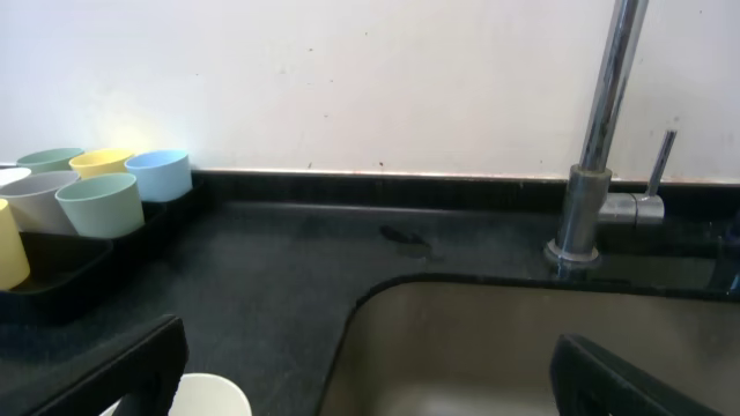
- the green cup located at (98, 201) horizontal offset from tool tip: left: 286 millimetres
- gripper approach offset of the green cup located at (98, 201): 274 millimetres
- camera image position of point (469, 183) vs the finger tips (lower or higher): higher
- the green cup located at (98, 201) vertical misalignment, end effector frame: down: 100 millimetres
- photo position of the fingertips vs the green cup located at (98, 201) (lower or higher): lower
